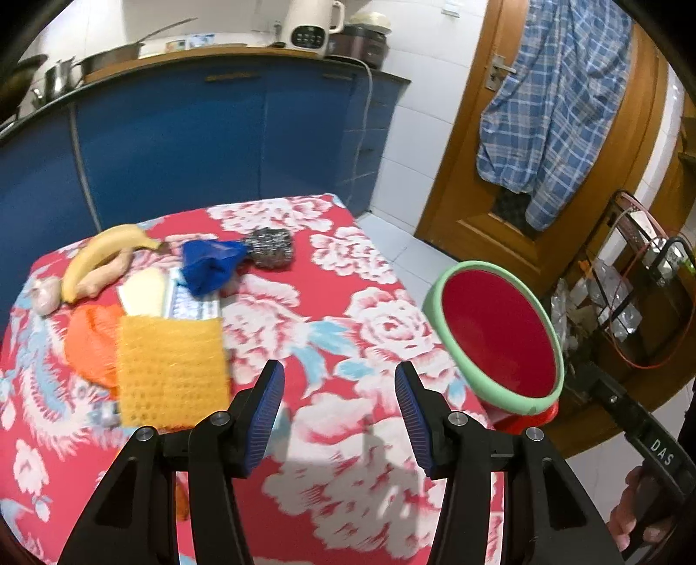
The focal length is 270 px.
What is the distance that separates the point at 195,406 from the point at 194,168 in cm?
56.5

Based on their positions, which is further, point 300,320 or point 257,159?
point 257,159

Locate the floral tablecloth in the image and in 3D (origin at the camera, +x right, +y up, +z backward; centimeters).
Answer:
(331, 304), at (-1.1, -0.7, -26.5)

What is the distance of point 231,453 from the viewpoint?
6.3cm

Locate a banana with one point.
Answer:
(97, 247)

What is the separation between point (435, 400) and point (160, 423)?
6.62 inches

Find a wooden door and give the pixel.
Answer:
(615, 158)

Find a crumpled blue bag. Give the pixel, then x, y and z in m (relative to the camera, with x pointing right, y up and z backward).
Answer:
(211, 265), at (-0.110, 0.027, -0.206)

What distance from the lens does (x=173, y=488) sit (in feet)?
0.181

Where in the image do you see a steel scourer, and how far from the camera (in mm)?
(272, 246), 259 mm

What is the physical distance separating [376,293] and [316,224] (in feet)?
0.451

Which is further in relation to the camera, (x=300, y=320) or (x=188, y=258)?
(x=300, y=320)

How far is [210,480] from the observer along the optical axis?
0.163 ft

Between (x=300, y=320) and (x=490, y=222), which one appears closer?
(x=300, y=320)

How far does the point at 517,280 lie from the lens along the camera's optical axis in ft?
1.250

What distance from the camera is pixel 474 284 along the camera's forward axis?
1.322 ft

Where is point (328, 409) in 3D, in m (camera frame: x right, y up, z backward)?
(-0.011, -0.085, -0.192)

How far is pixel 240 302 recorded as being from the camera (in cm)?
24.7

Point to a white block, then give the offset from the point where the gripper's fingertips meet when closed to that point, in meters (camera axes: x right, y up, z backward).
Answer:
(144,291), offset (-0.190, 0.040, -0.077)

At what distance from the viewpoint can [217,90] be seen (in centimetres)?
40.8

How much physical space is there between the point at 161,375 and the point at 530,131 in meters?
1.236

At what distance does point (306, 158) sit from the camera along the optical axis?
2.621 feet

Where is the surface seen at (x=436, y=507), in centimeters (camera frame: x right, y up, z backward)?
(7.1, -15.8, -14.7)
